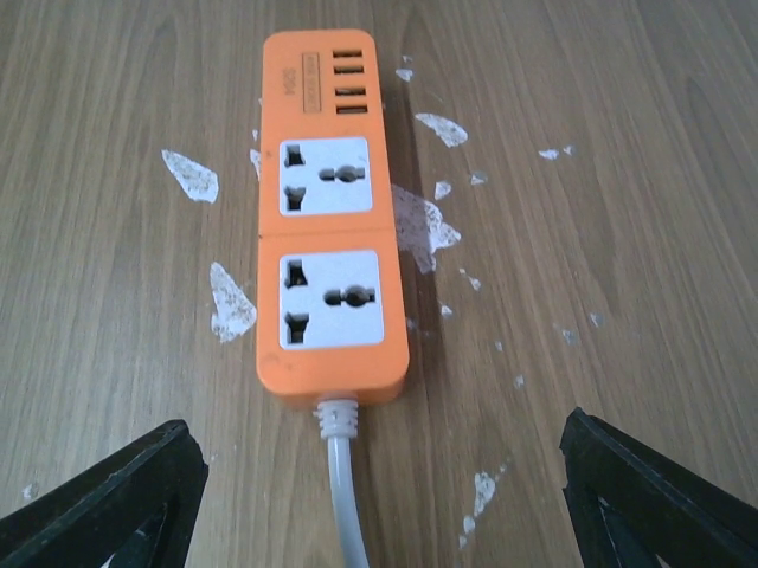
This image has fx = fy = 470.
### What width must the gripper clear to close on the orange socket strip at (x=333, y=334)? (Unit: meters) Return JSON.
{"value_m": 0.048}

### How far back from the lens is the orange socket strip at (x=333, y=334)? (Unit: meters) Return JSON.
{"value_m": 0.151}

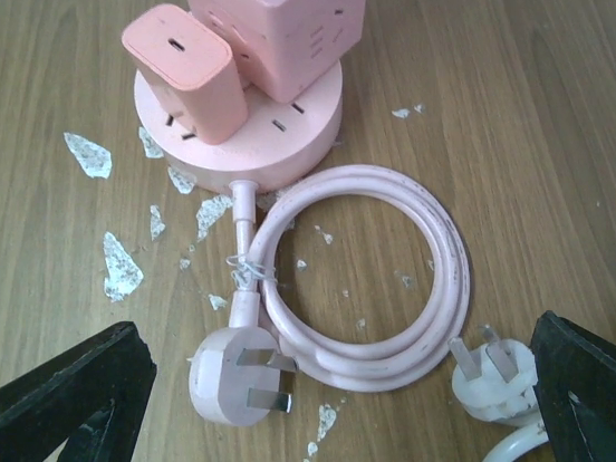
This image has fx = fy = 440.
### How far back from the lens is the pink socket block at (x=188, y=66)? (Unit: meters) Return JSON.
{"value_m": 0.163}

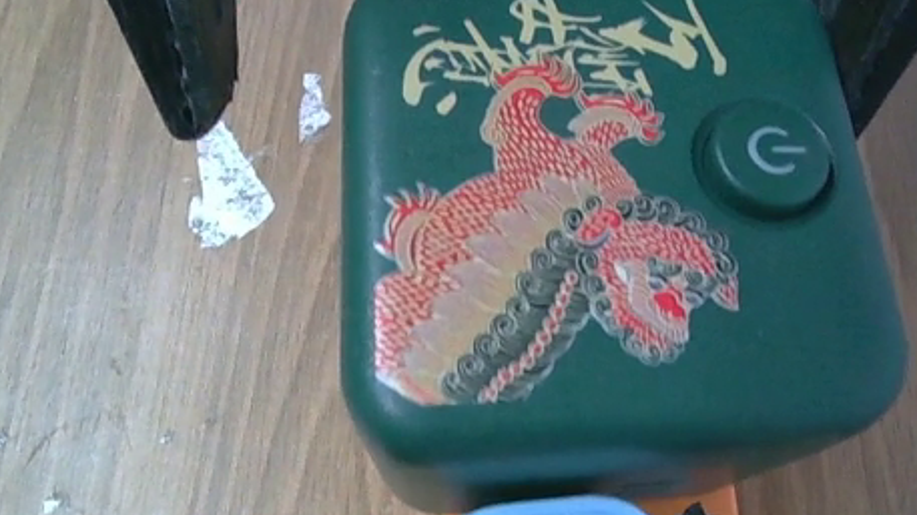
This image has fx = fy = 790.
### How far back from the lens is the round power button? (Unit: meters) Return JSON.
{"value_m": 0.079}

